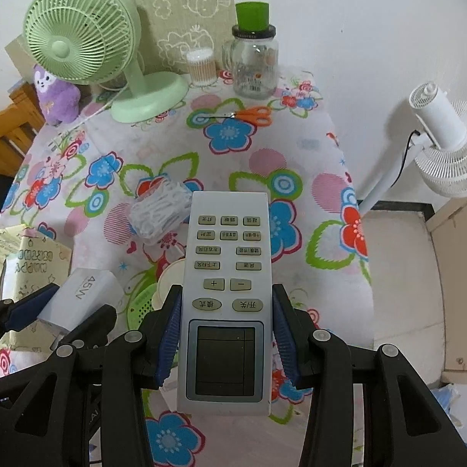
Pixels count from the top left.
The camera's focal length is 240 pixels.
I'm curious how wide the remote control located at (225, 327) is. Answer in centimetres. around 4.2 cm
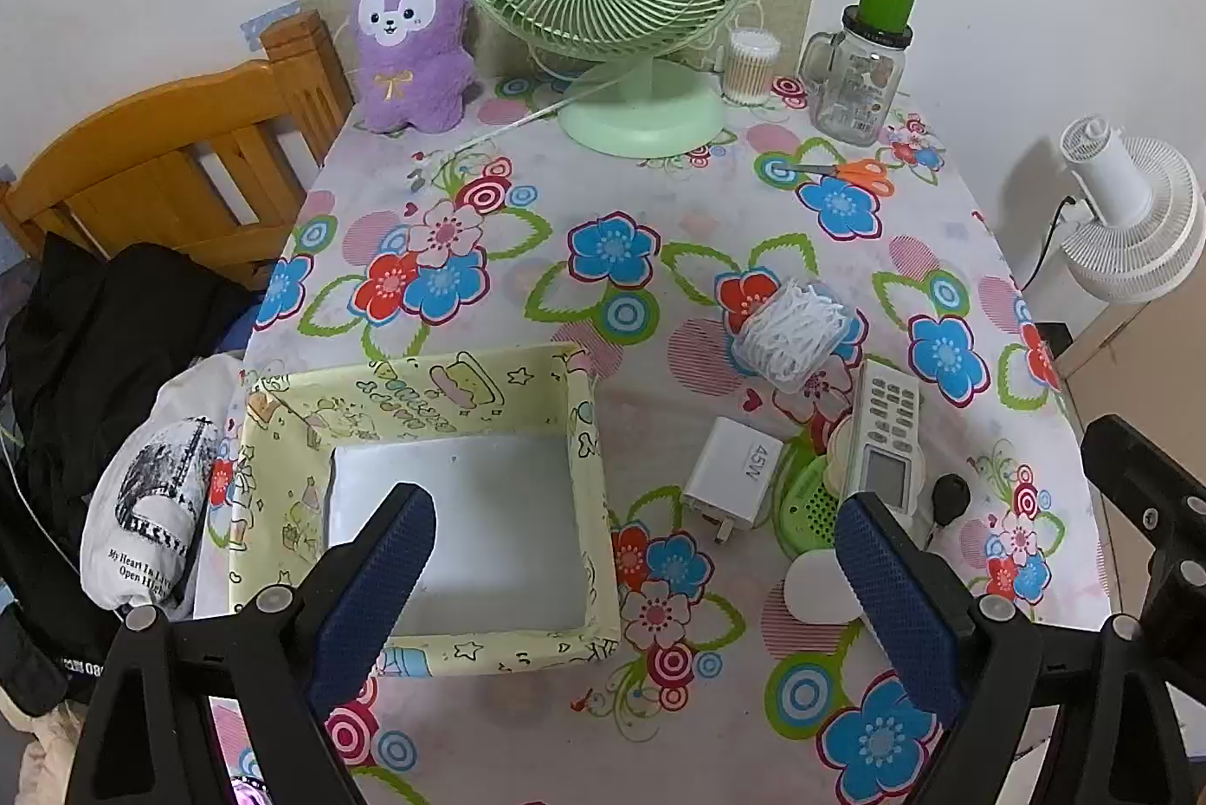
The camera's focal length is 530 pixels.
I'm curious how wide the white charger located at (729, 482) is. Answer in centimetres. around 4.6 cm
